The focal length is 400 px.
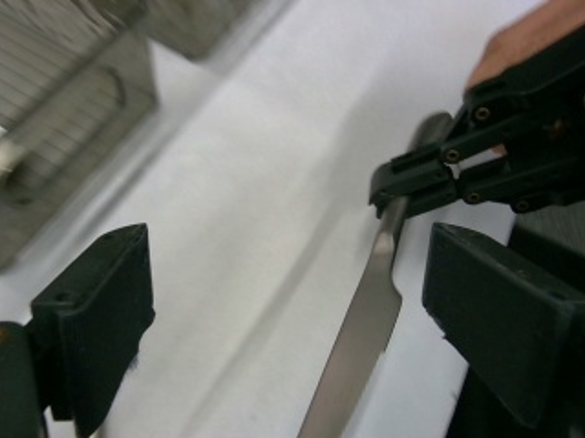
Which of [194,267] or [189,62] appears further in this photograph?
[189,62]

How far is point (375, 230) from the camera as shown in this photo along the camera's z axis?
25.0 centimetres

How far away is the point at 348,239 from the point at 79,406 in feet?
0.634

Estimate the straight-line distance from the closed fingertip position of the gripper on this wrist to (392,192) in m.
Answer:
0.110

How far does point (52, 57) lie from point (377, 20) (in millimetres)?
252

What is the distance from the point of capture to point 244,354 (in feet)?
0.676

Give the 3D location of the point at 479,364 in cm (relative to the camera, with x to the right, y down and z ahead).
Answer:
(3.9, 3.0, 8.6)

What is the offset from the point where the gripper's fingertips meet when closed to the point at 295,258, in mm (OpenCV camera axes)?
(1, 17, 120)

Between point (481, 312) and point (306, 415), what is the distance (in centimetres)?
13.4

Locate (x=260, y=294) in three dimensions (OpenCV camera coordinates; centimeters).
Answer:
(-1.8, 4.2, 22.1)

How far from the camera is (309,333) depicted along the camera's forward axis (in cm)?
21.7

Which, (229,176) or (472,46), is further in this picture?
(472,46)

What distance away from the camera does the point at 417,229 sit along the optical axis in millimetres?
257

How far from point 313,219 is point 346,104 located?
9.6 cm

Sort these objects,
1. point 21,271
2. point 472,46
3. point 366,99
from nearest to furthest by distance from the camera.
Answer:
point 21,271 → point 366,99 → point 472,46

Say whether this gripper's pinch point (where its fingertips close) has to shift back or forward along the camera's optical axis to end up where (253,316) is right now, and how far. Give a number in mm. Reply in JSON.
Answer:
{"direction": "forward", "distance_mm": 102}

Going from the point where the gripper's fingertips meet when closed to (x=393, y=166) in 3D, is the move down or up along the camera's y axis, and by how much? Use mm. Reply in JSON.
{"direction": "up", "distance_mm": 34}

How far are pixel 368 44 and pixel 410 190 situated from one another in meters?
0.166

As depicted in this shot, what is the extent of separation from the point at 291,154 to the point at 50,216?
150mm

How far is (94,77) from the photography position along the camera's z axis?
18.3cm

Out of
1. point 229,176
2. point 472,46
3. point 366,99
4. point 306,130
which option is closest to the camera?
point 229,176

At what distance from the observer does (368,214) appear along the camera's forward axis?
0.254 m

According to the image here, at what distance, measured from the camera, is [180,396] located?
0.631 ft

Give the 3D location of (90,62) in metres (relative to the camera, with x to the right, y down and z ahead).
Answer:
(-0.094, -0.073, 0.175)

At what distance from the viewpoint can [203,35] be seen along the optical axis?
0.263m

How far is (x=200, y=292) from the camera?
21.5cm

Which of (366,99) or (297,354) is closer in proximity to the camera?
(297,354)
